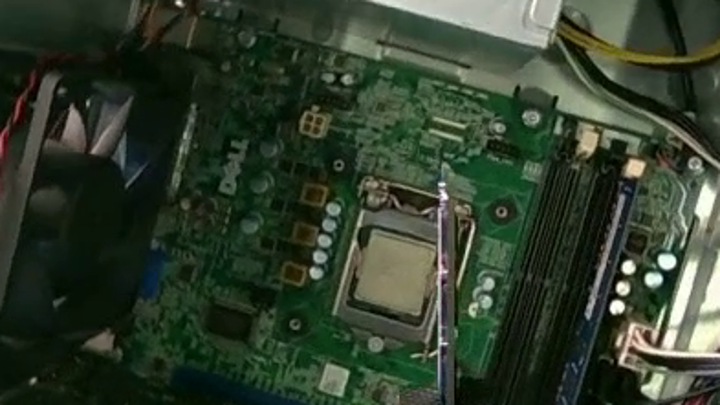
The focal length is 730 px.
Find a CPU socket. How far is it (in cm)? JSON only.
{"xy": [383, 299], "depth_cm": 31.9}
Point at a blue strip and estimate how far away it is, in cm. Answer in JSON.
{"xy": [193, 380], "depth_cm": 32.6}
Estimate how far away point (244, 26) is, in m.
0.328
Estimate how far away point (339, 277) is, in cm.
32.4
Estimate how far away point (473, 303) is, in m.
0.322
